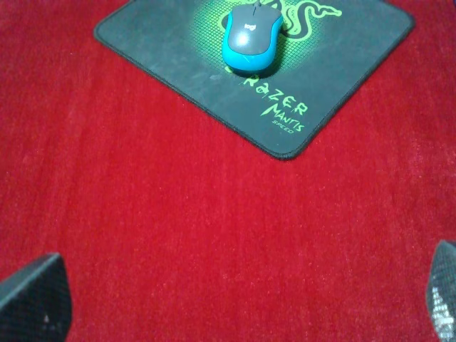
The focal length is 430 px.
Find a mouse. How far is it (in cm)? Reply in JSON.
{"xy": [249, 45], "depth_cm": 42.4}
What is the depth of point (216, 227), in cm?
36.5
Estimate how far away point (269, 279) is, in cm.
34.3
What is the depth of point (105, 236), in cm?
36.3
